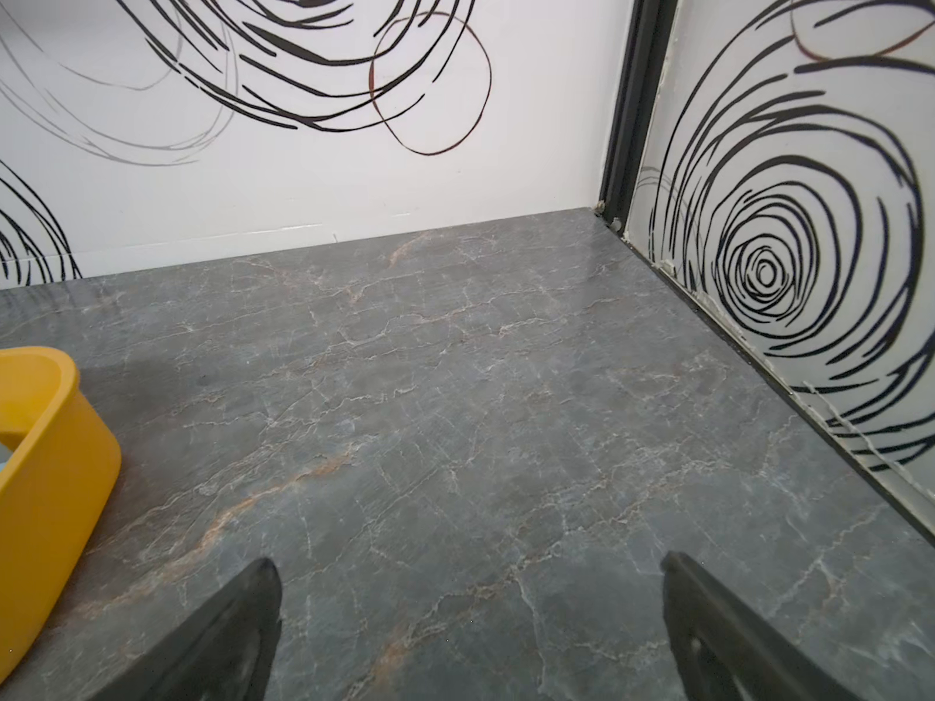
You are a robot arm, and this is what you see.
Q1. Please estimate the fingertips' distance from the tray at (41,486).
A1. around 200mm

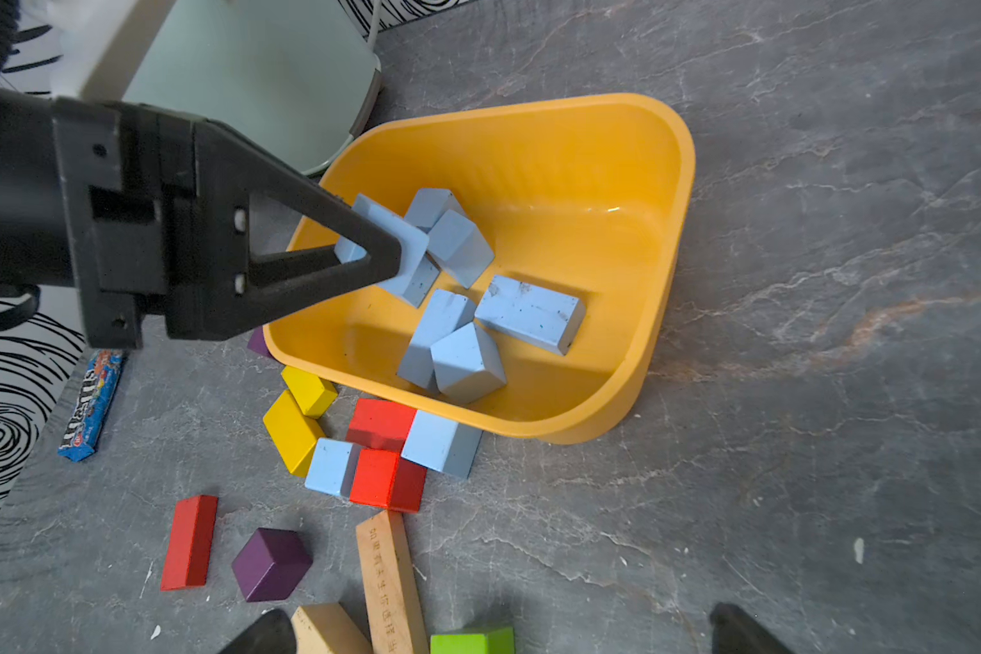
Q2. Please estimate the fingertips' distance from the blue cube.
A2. around 191mm

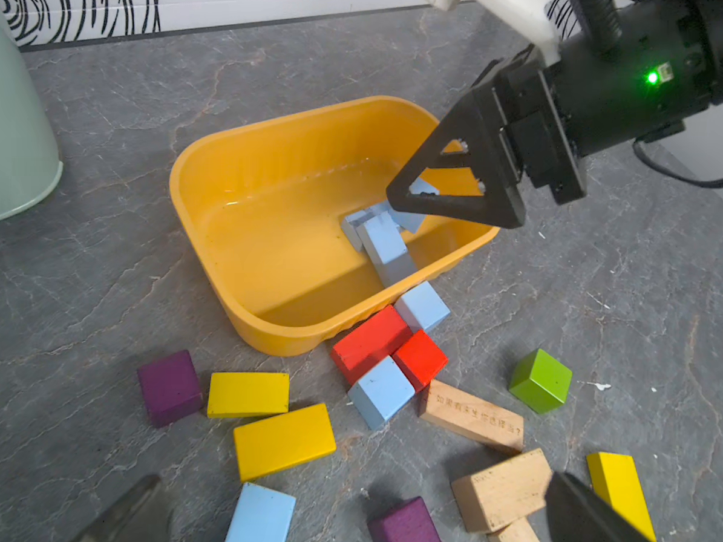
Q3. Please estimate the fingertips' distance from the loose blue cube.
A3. around 153mm

